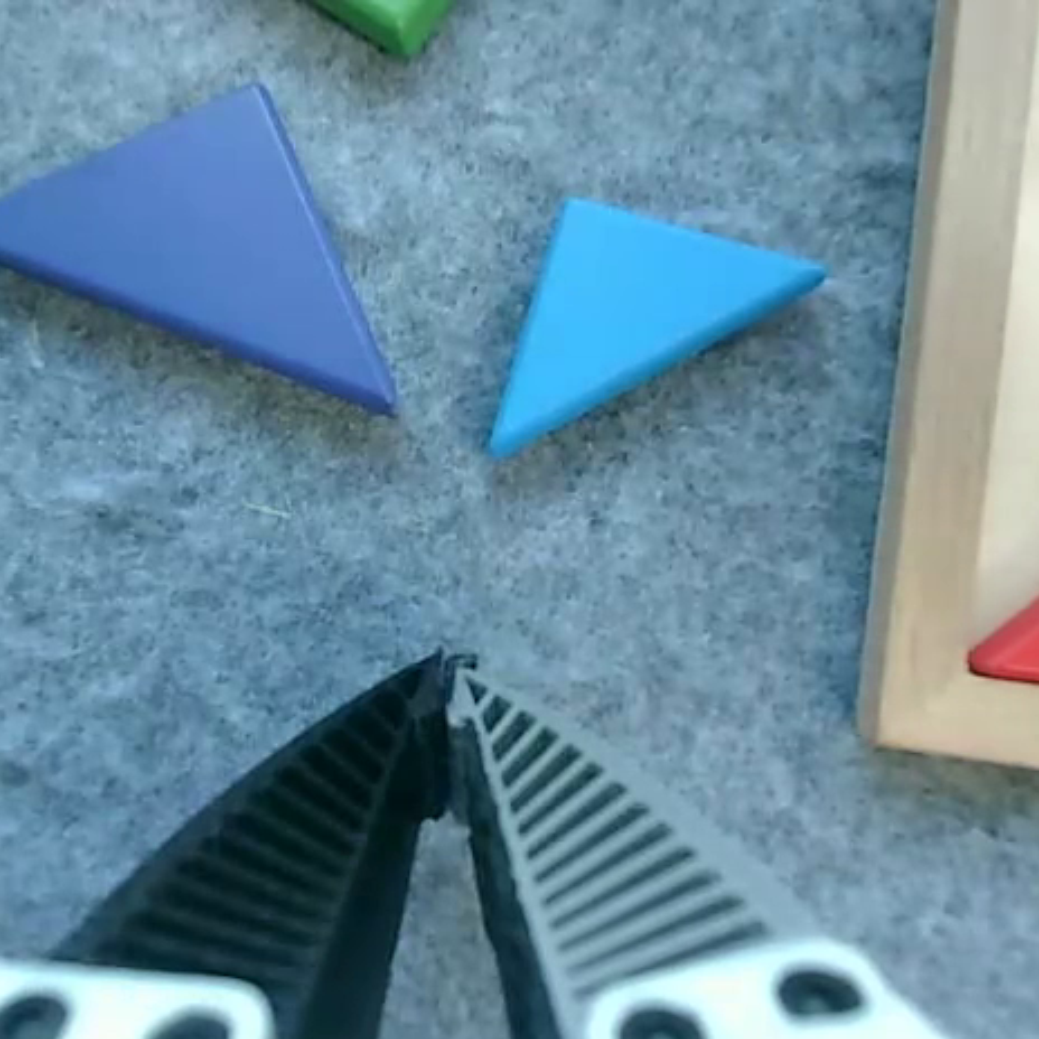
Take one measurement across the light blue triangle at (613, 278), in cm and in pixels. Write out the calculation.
True size ≈ 2.4 cm
Edge pixels: (572, 200), (662, 370)
Size in pixels = √((662 − 572)² + (370 − 200)²) = 192 px
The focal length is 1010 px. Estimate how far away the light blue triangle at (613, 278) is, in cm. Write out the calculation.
Depth = focal length × true size ÷ size in pixels = 1010 × 2.4 ÷ 192 = 12.6 cm
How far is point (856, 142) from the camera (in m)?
0.13
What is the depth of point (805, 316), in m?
0.13
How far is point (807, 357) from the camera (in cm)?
13.3
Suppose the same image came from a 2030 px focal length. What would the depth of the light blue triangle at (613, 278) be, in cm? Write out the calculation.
Depth = focal length × true size ÷ size in pixels = 2030 × 2.4 ÷ 192 = 25.4 cm
